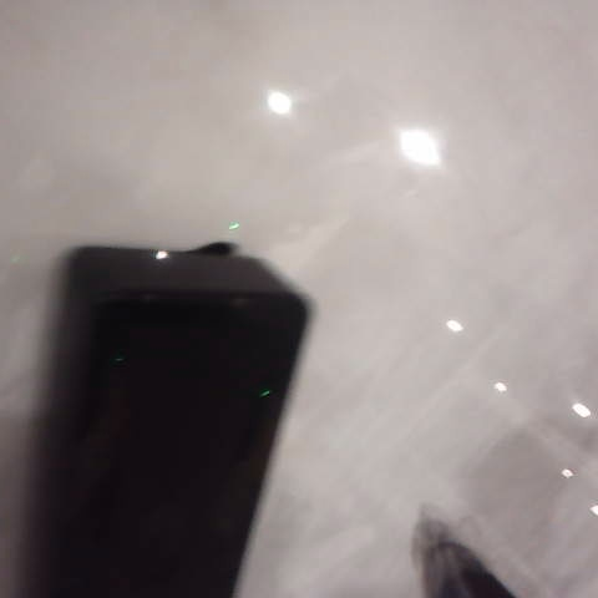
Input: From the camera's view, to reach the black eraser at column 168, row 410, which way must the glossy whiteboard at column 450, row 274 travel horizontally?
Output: left
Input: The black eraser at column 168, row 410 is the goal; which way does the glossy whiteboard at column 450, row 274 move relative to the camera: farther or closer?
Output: closer
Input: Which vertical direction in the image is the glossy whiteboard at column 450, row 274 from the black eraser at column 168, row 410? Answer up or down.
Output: up
